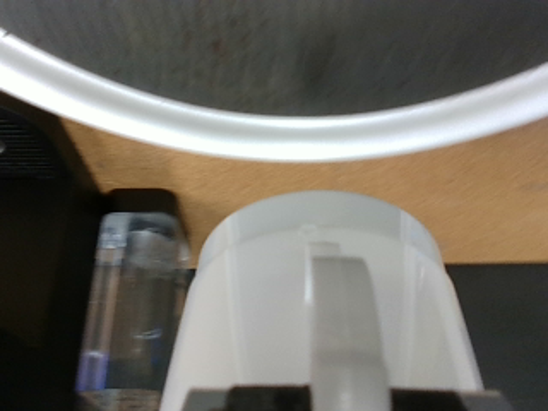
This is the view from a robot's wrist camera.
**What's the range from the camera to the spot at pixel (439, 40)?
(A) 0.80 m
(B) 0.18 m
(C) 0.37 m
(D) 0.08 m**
B

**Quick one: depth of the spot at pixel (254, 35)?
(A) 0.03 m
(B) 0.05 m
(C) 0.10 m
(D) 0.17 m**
D

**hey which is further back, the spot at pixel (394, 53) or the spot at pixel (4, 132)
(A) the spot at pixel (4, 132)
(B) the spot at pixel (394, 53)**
A

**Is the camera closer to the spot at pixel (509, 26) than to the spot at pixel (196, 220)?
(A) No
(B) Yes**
B

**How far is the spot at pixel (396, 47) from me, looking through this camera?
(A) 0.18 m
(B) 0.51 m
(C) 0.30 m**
A

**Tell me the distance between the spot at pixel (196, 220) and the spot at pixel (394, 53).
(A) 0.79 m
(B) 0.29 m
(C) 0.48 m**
C

